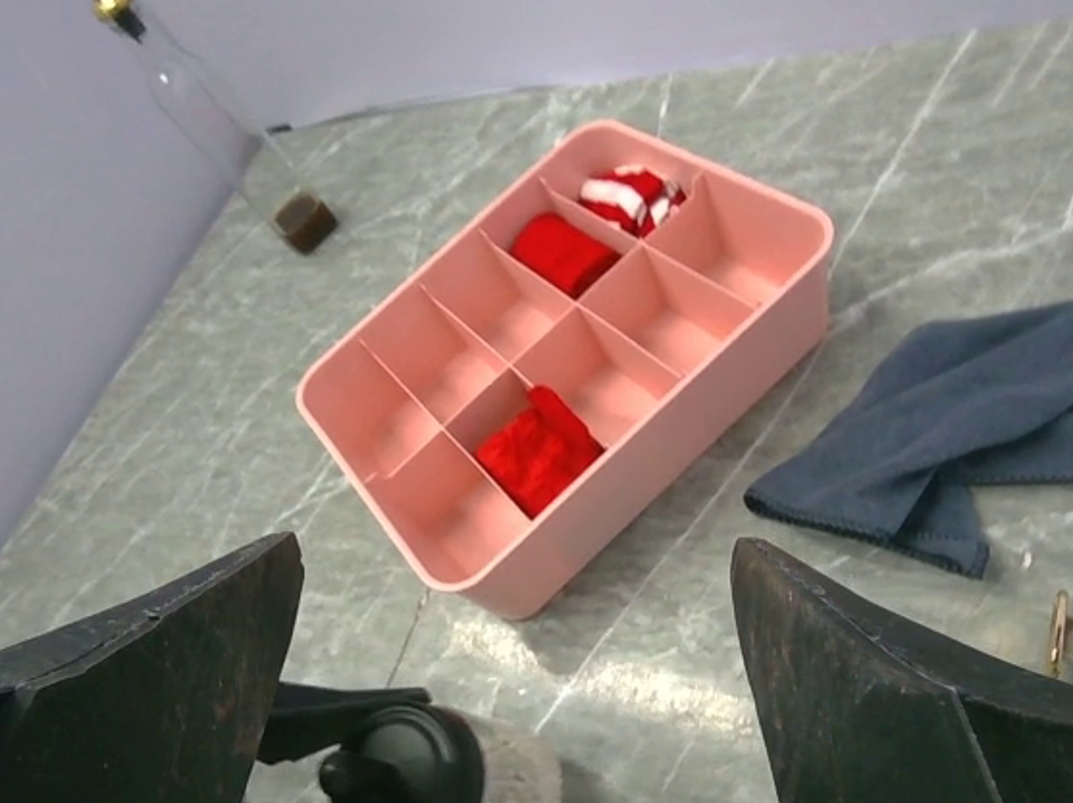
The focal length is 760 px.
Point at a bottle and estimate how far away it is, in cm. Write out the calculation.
Position in the image: (187, 91)
Edges: (190, 138), (234, 98)
Size in pixels = √((234 - 190)² + (138 - 98)²) = 59 px
Real size ≈ 5.4 cm
Depth = focal length × real size / size in pixels = 760 × 5.4 / 59 = 69.6 cm
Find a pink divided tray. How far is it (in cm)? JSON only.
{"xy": [709, 307], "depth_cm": 47.9}
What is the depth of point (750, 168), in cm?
58.6
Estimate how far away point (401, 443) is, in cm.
57.8
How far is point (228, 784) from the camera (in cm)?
11.7
